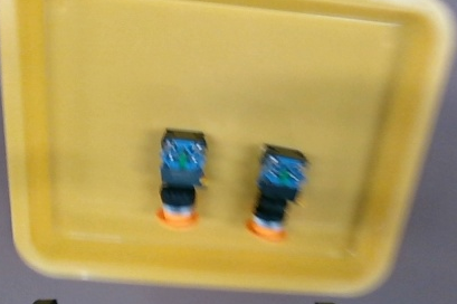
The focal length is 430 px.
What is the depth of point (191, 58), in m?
0.348
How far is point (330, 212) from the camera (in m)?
0.402
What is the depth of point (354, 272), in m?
0.403
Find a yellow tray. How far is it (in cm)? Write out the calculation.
Position in the image: (123, 50)
Opposite edges: (4, 107), (424, 153)
Span in the image = √((424 - 4)² + (153 - 107)²) = 423 px
Actual span ≈ 33.6 cm
Distance from the camera = focal length × actual span / span in the image = 430 × 33.6 / 423 = 34.2 cm
